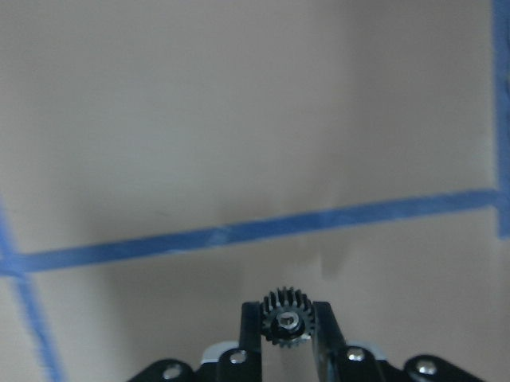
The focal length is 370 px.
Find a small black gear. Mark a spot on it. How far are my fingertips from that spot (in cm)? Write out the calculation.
Where the fingertips would meet: at (285, 324), depth: about 16.0 cm
Small black gear: at (288, 309), depth: about 14.7 cm
Ahead = object depth - fingertip depth = 14.7 - 16.0 = -1.3 cm
Right of the fingertips: about 0.0 cm
Down from the fingertips: about -1.1 cm
Distance = sqrt(ahead^2 + right^2 + down^2) = sqrt((-1.3)^2 + 0.0^2 + (-1.1)^2) = 1.7 cm
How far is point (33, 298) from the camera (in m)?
0.212
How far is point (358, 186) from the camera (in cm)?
19.8
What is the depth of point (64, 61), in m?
0.184
